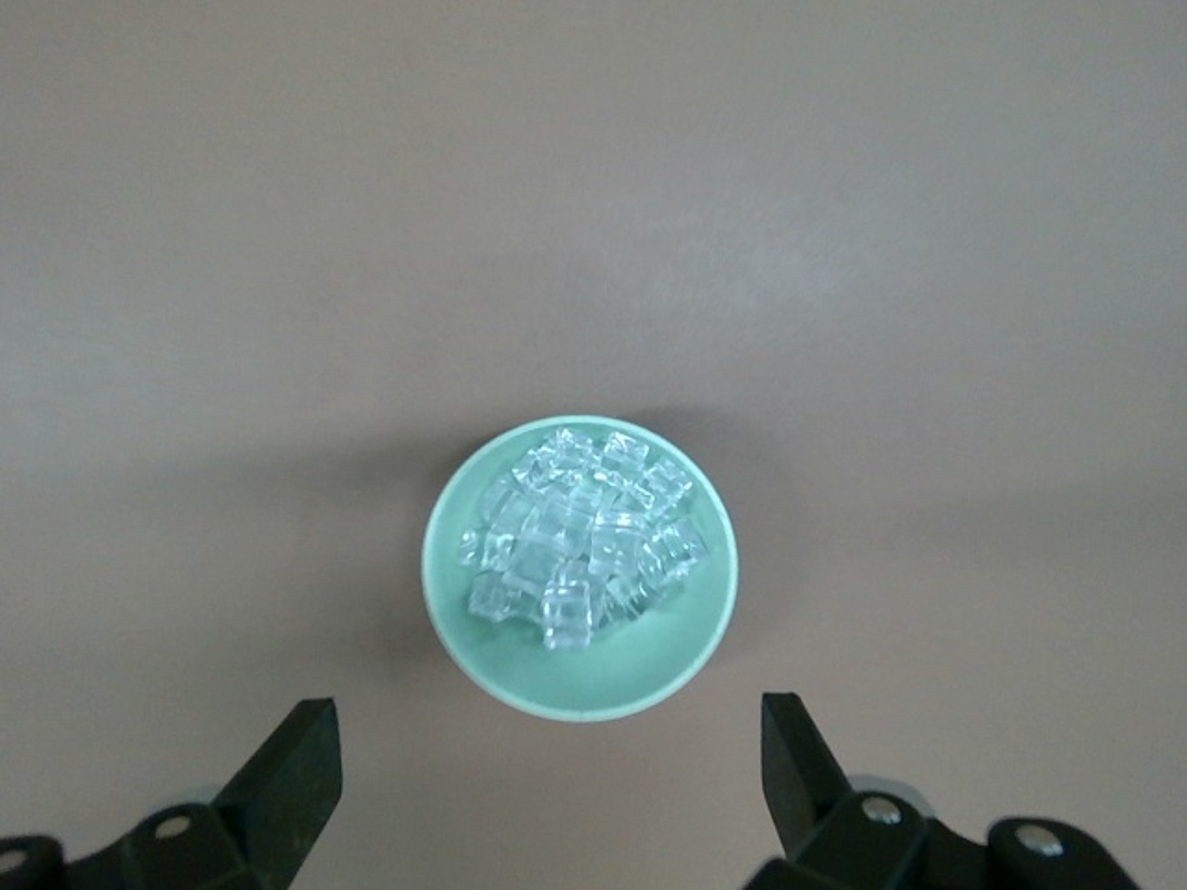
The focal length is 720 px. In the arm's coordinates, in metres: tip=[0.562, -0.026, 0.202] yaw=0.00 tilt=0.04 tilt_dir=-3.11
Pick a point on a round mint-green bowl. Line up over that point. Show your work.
Round mint-green bowl: at (633, 666)
Where the gripper would land: (585, 535)
Offset right in the picture ≈ 0.021 m
Offset up in the picture ≈ -0.058 m
Picture right, in the arm's axes = (cos(yaw), sin(yaw)) = (cos(0.00), sin(0.00)) = (1.000, 0.000)
Picture up, in the arm's axes = (-sin(yaw), cos(yaw)) = (0.000, 1.000)
Move = offset right × picture right + offset up × picture up = 0.021 × (1.000, 0.000) + (-0.058) × (0.000, 1.000) = (0.021, -0.058) m
Target = tip + move = (0.562, -0.026) + (0.021, -0.058) = (0.583, -0.084) m
Distance to move = √(0.021² + (-0.058)²) = 0.062 m
Lined up before the move (within 0.02 m)? 0.062 ≥ 0.02, so no
